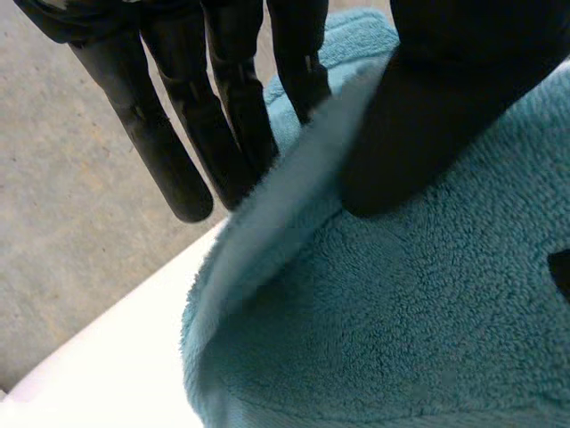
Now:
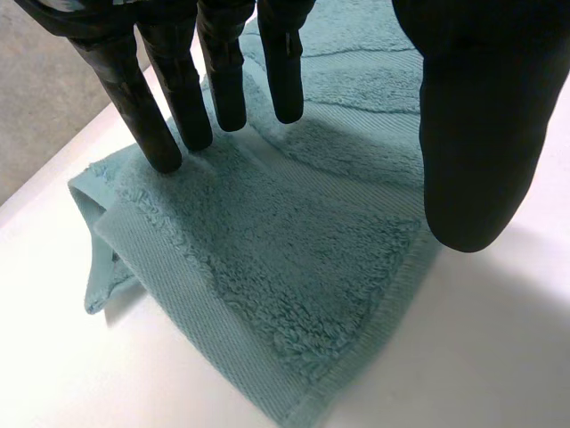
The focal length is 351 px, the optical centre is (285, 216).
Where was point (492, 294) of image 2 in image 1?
out of view
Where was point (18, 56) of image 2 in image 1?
[107, 188]
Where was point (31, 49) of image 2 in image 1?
[122, 181]
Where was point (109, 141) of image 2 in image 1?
[178, 305]
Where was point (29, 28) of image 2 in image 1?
[126, 159]
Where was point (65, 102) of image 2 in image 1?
[144, 239]
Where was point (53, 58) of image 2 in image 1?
[143, 190]
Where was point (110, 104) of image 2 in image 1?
[195, 243]
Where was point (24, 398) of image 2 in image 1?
out of view
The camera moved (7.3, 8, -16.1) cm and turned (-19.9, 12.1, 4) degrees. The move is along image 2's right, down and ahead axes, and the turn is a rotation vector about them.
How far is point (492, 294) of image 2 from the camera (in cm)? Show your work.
In image 1: out of view, so can't triangulate
Depth by eye ≈ 11.0 cm
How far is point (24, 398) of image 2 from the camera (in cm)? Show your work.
In image 1: out of view, so can't triangulate
Depth by eye ≈ 19.4 cm
